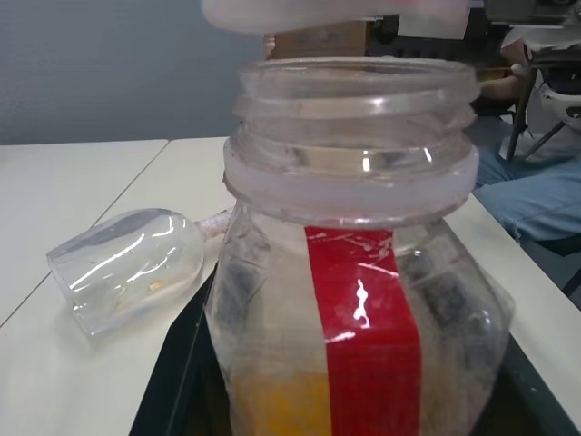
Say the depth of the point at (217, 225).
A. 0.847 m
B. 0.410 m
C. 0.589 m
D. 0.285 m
D
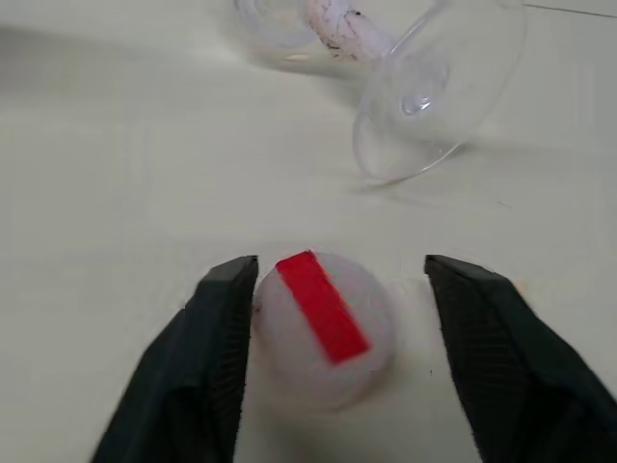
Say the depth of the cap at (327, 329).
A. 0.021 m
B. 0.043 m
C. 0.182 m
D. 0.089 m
D
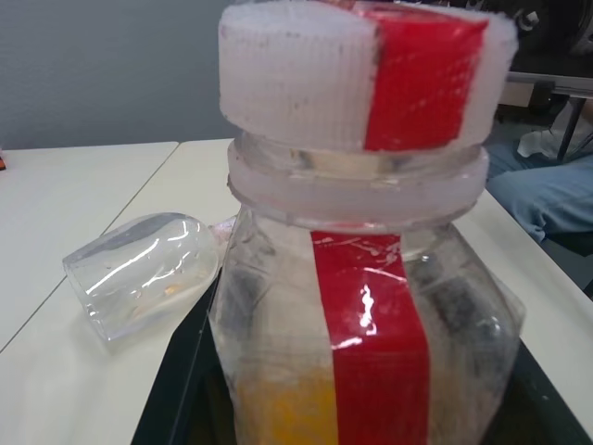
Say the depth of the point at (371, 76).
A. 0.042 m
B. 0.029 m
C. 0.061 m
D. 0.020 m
C
